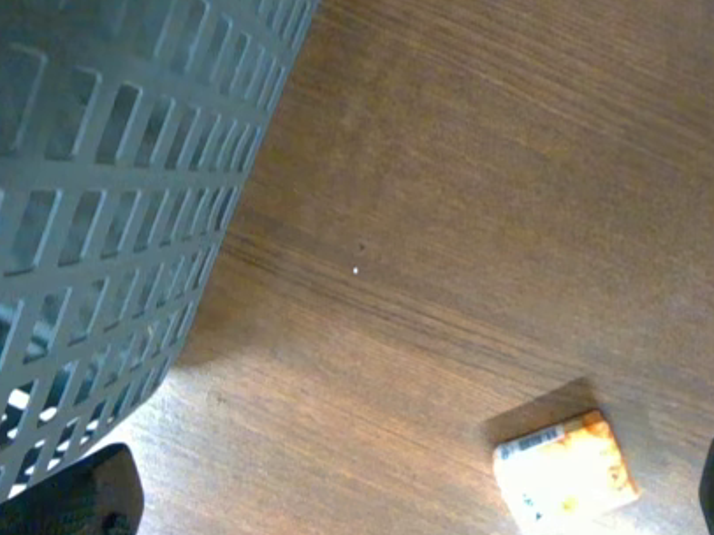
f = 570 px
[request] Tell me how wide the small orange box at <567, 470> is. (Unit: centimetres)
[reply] 8.0 centimetres
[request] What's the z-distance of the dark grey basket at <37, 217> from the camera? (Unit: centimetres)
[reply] 16.4 centimetres
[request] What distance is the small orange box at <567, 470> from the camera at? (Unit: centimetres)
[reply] 34.9 centimetres
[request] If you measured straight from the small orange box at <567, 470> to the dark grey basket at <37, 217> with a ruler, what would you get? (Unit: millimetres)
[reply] 305 millimetres
